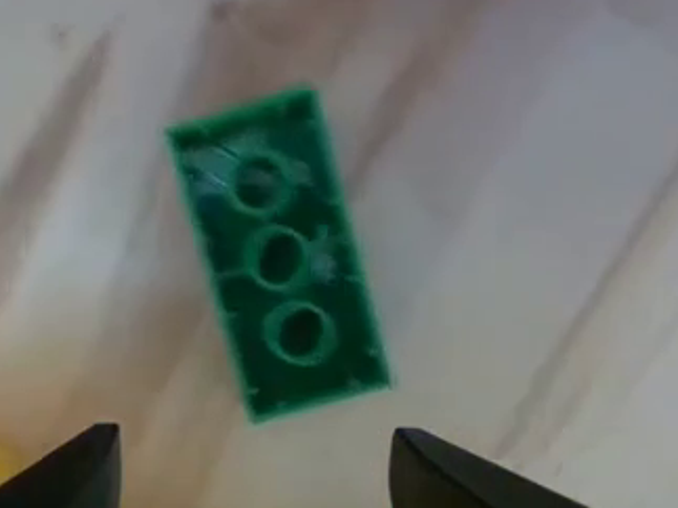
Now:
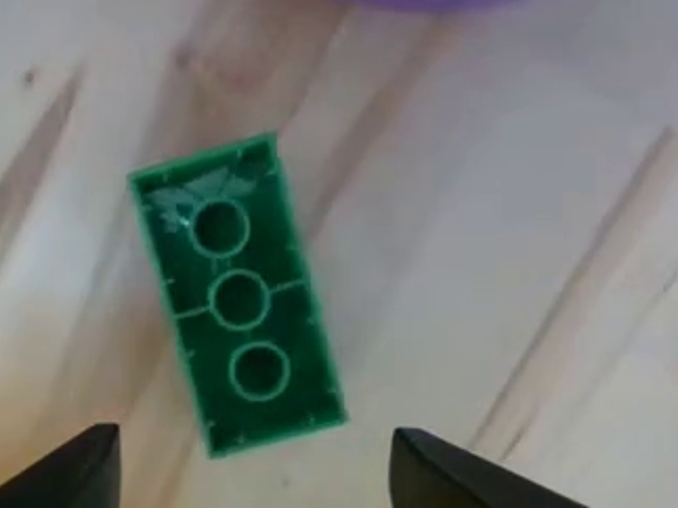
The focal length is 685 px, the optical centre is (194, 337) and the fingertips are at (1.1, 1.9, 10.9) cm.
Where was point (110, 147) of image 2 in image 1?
[145, 102]
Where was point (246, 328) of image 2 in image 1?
[287, 288]
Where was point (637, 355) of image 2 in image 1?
out of view
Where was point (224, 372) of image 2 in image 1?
[265, 334]
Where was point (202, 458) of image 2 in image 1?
[243, 424]
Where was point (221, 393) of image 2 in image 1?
[261, 356]
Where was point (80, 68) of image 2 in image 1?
[113, 23]
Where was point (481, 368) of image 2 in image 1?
[533, 329]
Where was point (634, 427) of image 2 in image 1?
out of view
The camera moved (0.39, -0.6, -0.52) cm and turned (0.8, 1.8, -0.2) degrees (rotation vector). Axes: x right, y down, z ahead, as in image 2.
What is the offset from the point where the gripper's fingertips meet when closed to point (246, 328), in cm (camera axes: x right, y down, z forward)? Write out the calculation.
Match in image 1: (287, 288)
Lens distortion: small
Without the rotation = (287, 288) rotated by (-0.8, -1.8, 0.2) degrees = (265, 298)
Parallax in y = 298 − 328 = -30 px
Pixels from centre = 298 − 337 = -39 px
Depth = (focal length × move down − pixels from centre × move ahead) / parallax = (685 × (-0.6) − (-39) × (-0.52)) / (-30) = (-411 − 20.28) / (-30) = -431.28 / (-30) = 14.4 cm
Right of the camera = (x − centre x) × depth / focal length = (246 − 194) × 14.4 / 685 = 1.1 cm
Down from the camera = (y − centre y) × depth / focal length = (328 − 337) × 14.4 / 685 = -0.2 cm
From the fingertips = (right, down, depth) − fingertips = (1.1, -0.2, 14.4) − (1.1, 1.9, 10.9) = (0.0, -2.1, 3.5) cm
Is that point where the fingertips would close? no
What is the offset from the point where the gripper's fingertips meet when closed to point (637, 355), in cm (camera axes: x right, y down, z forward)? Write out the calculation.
Match in image 1: out of view, so can't triangulate
Estimated depth ≈ 16.7 cm
Right of the camera = (x − centre x) × depth / focal length = (637 − 194) × 16.7 / 685 = 10.8 cm
Down from the camera = (y − centre y) × depth / focal length = (355 − 337) × 16.7 / 685 = 0.4 cm
From the fingertips = (right, down, depth) − fingertips = (10.8, 0.4, 16.7) − (1.1, 1.9, 10.9) = (9.7, -1.5, 5.8) cm
Is that point where the fingertips would close? no
